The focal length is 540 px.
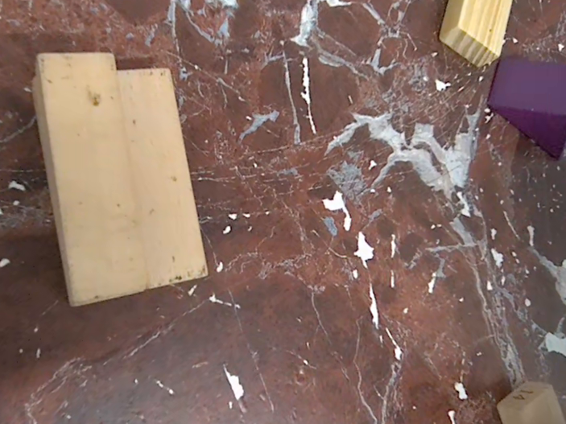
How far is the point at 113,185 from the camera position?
17.4 cm

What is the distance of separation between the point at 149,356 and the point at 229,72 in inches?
4.53

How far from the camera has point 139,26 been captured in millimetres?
217

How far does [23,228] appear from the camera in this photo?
186 millimetres

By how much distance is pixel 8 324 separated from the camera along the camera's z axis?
0.587 feet

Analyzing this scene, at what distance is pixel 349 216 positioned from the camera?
0.826 feet

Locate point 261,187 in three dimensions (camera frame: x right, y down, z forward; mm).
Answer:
(-10, -9, 232)

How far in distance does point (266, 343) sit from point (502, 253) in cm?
14.2

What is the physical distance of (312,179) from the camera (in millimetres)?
245

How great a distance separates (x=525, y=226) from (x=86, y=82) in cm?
23.7

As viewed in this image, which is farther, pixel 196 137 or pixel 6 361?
pixel 196 137

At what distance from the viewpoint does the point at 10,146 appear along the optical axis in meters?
0.188

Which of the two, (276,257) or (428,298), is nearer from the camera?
(276,257)

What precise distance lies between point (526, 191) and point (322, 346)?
14.9cm

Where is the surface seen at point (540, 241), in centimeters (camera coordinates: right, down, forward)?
(13.8, 1.6, 30.7)

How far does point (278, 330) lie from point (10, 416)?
0.106 metres

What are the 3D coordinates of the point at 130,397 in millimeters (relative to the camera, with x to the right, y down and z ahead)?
(-57, 64, 195)

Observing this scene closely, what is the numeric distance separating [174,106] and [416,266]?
0.445 feet

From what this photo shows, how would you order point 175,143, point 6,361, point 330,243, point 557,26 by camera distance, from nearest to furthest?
point 6,361 → point 175,143 → point 330,243 → point 557,26

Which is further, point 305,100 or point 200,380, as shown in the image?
point 305,100

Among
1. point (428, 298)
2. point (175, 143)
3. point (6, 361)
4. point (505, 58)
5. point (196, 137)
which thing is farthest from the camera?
point (505, 58)

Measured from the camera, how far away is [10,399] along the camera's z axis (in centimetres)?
17.6

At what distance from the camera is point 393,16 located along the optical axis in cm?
28.0
